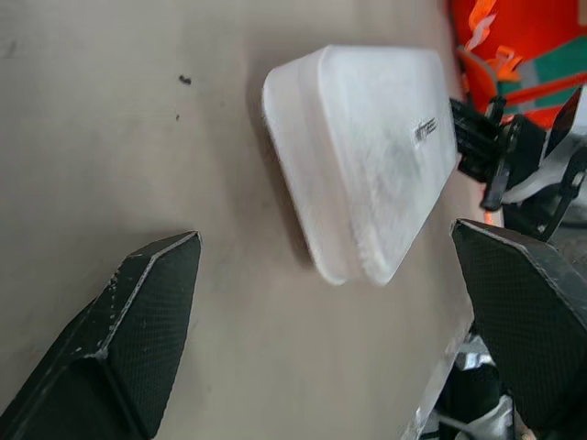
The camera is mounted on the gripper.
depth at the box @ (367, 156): 0.12 m.
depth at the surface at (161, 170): 0.10 m.
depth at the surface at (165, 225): 0.10 m.
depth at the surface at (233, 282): 0.12 m.
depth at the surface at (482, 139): 0.27 m.
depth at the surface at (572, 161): 0.23 m.
